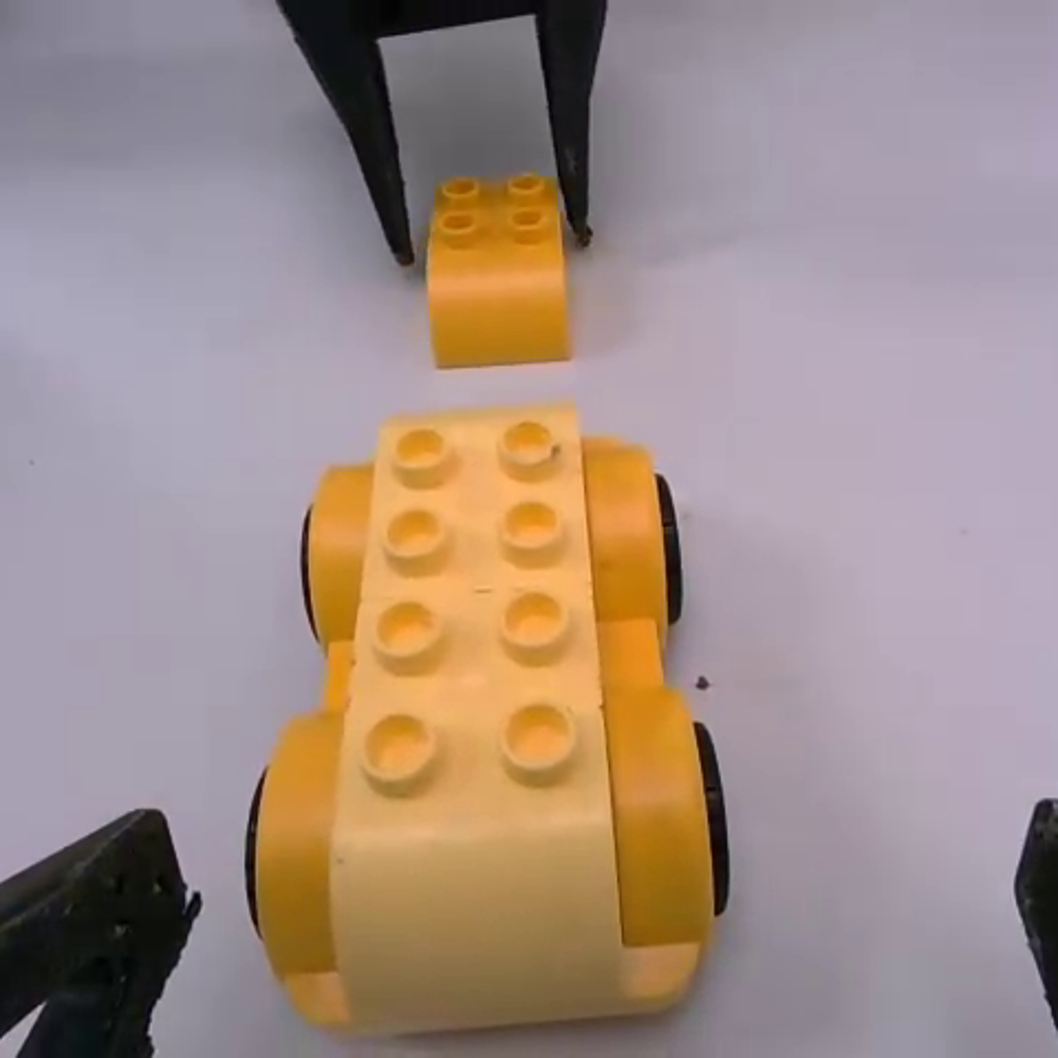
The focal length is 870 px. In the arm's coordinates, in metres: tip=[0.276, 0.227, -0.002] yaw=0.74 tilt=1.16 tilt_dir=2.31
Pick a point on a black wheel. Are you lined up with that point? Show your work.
Black wheel: pixel (717, 827)
Spot straight below the gripper: (602, 866)
Error right in the picture ≈ 0.014 m
Error up in the picture ≈ 0.008 m
Picture right, in the arm's axes = (cos(yaw), sin(yaw)) = (cos(0.74), sin(0.74)) = (0.738, 0.674)
Picture up, in the arm's axes = (-sin(yaw), cos(yaw)) = (-0.674, 0.738)
Move = error right × picture right + error up × picture up = 0.014 × (0.738, 0.674) + 0.008 × (-0.674, 0.738) = (0.005, 0.015) m
Target = tip + move = (0.276, 0.227) + (0.005, 0.015) = (0.281, 0.242) m
Length of the move = √(0.005² + 0.015²) = 0.016 m
Lined up (within 0.02 m)? 0.016 < 0.02, so yes
